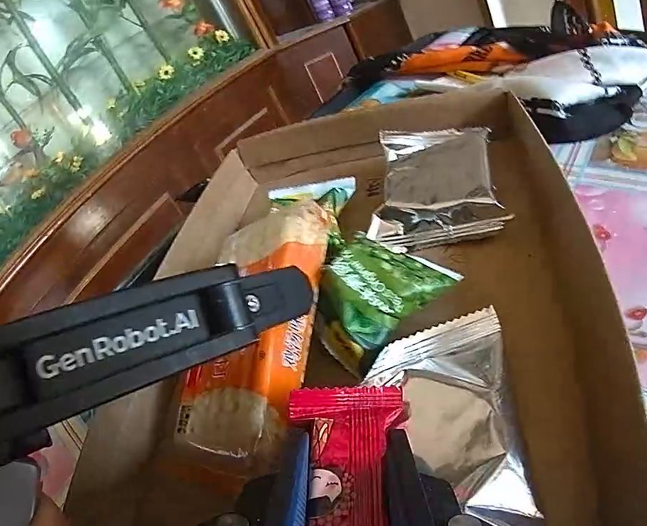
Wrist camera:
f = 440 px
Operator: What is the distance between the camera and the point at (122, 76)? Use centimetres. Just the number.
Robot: 99.5
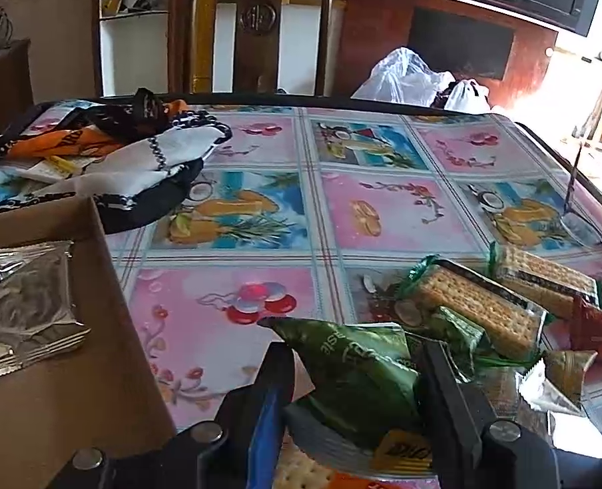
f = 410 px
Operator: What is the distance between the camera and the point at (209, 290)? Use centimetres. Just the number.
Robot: 27.6
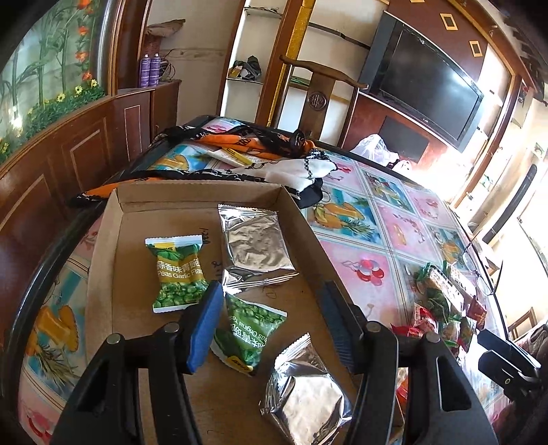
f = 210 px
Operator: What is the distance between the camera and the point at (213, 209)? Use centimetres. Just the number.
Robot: 24.3
